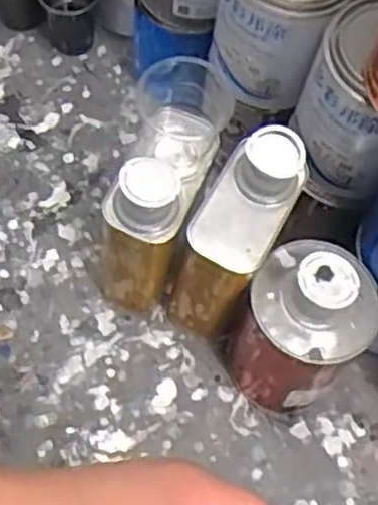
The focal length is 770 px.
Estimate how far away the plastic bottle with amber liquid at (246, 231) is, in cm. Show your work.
Edge pixels: (293, 131), (175, 322)
True span ≈ 19.0 cm
Apparent span = √((293 − 175)² + (322 − 131)²) = 225 px
Distance from the camera = focal length × true span / apparent span = 770 × 19.0 / 225 = 65.0 cm
